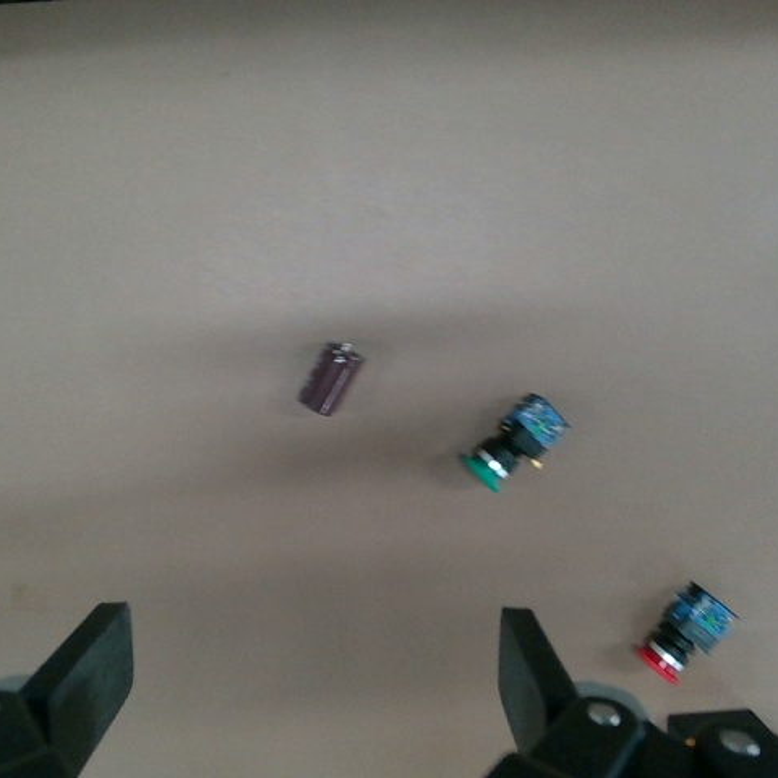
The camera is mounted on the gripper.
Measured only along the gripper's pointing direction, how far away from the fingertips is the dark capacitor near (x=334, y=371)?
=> 31.2 cm
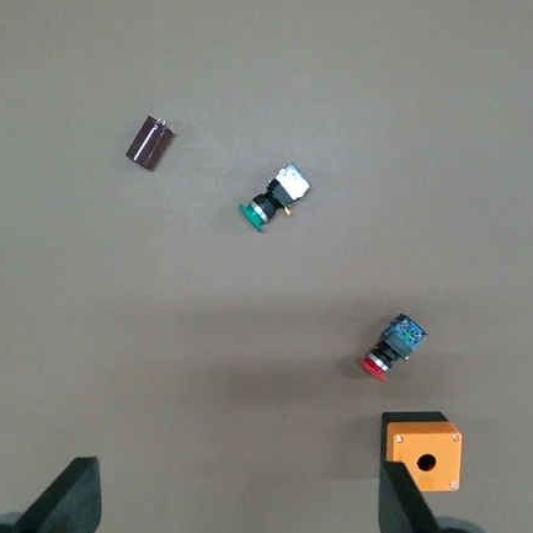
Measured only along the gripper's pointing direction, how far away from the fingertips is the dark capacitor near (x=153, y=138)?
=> 37.9 cm
